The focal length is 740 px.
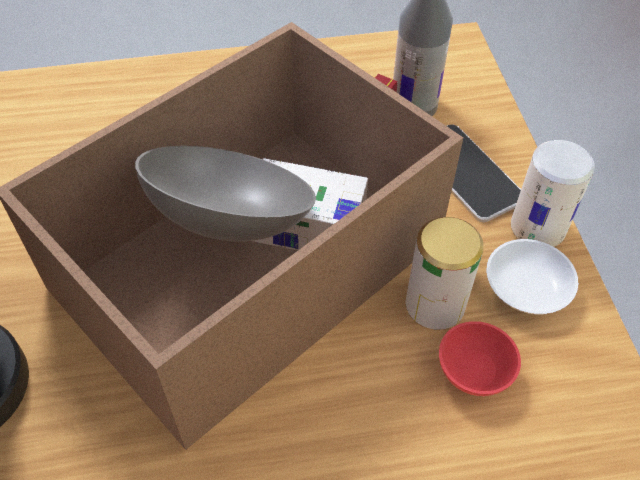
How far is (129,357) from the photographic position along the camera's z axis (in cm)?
65.9

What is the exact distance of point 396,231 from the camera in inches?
30.34

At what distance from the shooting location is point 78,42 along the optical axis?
226.4 cm

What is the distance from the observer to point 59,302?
81.9 centimetres

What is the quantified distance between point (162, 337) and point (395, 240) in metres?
0.271

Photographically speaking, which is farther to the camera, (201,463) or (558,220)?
(558,220)

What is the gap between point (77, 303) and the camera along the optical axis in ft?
2.345

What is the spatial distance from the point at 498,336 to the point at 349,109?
0.306 meters

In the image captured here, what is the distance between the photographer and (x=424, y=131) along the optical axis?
774 millimetres

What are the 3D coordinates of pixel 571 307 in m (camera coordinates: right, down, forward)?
(0.281, 0.076, 0.826)

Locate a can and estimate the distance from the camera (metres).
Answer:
(443, 272), 0.718 metres

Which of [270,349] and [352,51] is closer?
[270,349]

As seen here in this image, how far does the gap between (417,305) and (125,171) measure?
1.136 feet

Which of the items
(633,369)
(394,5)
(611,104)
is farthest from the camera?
(394,5)

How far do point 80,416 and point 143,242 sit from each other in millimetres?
220

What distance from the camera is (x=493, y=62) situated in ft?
3.548

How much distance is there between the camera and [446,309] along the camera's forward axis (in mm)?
770

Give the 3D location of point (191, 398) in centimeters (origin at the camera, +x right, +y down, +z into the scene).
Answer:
(-11.6, 14.3, 66.5)
